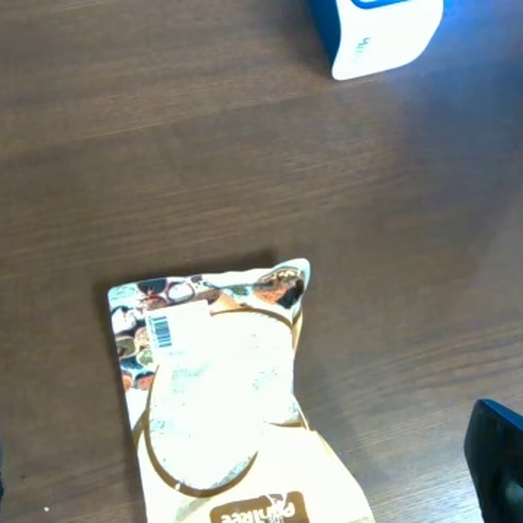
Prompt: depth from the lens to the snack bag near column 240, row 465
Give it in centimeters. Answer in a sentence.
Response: From the viewpoint of this photo, the snack bag near column 240, row 465 is 34.1 centimeters away.

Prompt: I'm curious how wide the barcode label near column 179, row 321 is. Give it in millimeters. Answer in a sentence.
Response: A grasp on the barcode label near column 179, row 321 requires a jaw opening of about 43 millimeters.

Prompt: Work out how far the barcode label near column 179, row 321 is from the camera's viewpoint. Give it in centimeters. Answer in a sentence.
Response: Along the camera's viewing axis, the barcode label near column 179, row 321 is 35.8 centimeters out.

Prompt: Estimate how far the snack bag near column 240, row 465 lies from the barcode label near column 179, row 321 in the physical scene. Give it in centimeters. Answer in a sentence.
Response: The Euclidean distance from the barcode label near column 179, row 321 to the snack bag near column 240, row 465 measures 11.4 centimeters.

